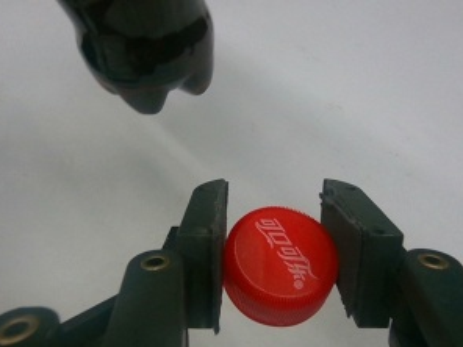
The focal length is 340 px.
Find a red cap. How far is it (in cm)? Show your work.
Location: (279, 263)
Opposite edges: (280, 207), (280, 325)
Apparent span = 325 − 207 = 118 px
Physical span ≈ 2.9 cm
Depth = focal length × physical span ÷ apparent span = 340 × 2.9 ÷ 118 = 8.4 cm
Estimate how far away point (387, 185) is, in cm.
22.0
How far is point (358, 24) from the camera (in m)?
0.32
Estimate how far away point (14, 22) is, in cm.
35.9
